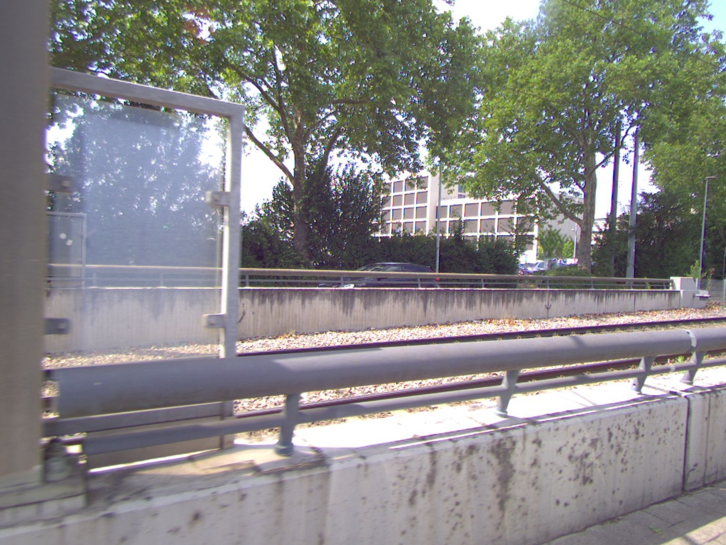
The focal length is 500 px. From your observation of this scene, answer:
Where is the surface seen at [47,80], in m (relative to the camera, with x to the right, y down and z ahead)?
(-0.95, -0.55, 1.47)

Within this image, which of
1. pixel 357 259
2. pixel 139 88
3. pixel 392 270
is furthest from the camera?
pixel 357 259

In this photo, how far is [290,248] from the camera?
74.2 ft

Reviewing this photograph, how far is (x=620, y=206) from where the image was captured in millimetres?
41742

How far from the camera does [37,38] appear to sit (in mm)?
1429

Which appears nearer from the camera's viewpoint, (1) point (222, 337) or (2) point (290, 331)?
(1) point (222, 337)

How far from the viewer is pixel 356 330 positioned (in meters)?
11.3

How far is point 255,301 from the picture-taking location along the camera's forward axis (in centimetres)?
1069

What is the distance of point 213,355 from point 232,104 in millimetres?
7059

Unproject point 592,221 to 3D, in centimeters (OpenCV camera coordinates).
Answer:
(1589, -343, 3578)

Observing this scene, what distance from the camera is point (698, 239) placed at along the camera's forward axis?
151 ft

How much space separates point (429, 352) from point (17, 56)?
812 cm

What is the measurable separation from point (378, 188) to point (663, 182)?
31.1 meters

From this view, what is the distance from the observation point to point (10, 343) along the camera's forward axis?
8.21 m

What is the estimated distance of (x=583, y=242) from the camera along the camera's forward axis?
34723 mm

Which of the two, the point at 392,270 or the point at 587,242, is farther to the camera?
the point at 587,242

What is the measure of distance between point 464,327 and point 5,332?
9.49m

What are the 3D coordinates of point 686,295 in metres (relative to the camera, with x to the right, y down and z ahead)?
(13.19, 0.90, 21.15)

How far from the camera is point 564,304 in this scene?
55.0 feet

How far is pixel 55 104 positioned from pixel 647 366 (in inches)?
131

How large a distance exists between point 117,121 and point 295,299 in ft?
31.5

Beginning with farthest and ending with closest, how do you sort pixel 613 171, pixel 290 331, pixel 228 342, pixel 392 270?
pixel 613 171, pixel 392 270, pixel 290 331, pixel 228 342

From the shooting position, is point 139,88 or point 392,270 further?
point 392,270
